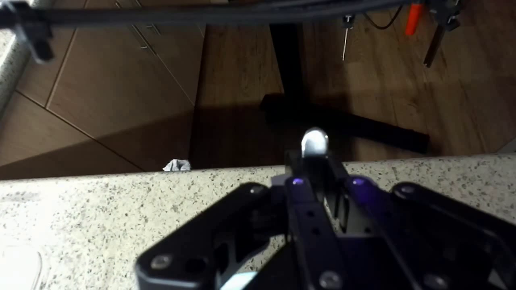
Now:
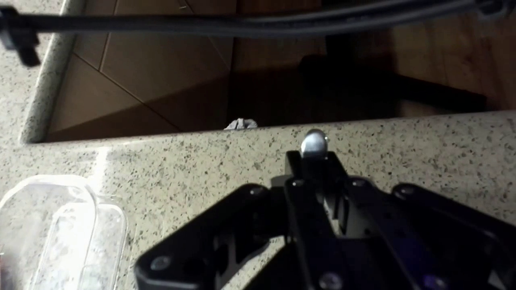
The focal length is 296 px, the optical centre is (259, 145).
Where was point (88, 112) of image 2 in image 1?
[29, 149]
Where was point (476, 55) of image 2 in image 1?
[420, 98]
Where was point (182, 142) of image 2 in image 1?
[107, 184]
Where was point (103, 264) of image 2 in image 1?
out of view
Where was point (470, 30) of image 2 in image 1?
[415, 76]
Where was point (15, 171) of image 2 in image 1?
out of view
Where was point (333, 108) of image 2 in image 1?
[294, 145]
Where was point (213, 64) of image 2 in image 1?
[175, 100]
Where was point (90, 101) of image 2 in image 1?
[32, 138]
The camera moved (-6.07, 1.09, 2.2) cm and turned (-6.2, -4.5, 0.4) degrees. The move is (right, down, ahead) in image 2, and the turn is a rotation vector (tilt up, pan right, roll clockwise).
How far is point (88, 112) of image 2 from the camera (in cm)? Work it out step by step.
In image 1: (29, 149)
Lens distortion: small
Corrected for the turn = (29, 149) rotated by (6.2, 4.5, -0.4) degrees = (63, 119)
Parallax in x = 63 - 88 = -25 px
Pixels from centre = 63 - 259 = -196 px
Depth = (focal length × move right - pixels from centre × move ahead) / parallax = (296 × (-6.07) - (-196) × 2.2) / (-25) = (-1796.72 - (-431.2)) / (-25) = -1365.52 / (-25) = 54.6 cm
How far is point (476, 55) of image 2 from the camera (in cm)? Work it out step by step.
In image 1: (420, 98)
Lens distortion: small
Corrected for the turn = (420, 98) rotated by (6.2, 4.5, -0.4) degrees = (456, 60)
Parallax in x = 456 - 476 = -20 px
Pixels from centre = 456 - 259 = 197 px
Depth = (focal length × move right - pixels from centre × move ahead) / parallax = (296 × (-6.07) - 197 × 2.2) / (-20) = (-1796.72 - 433.4) / (-20) = -2230.12 / (-20) = 111.5 cm
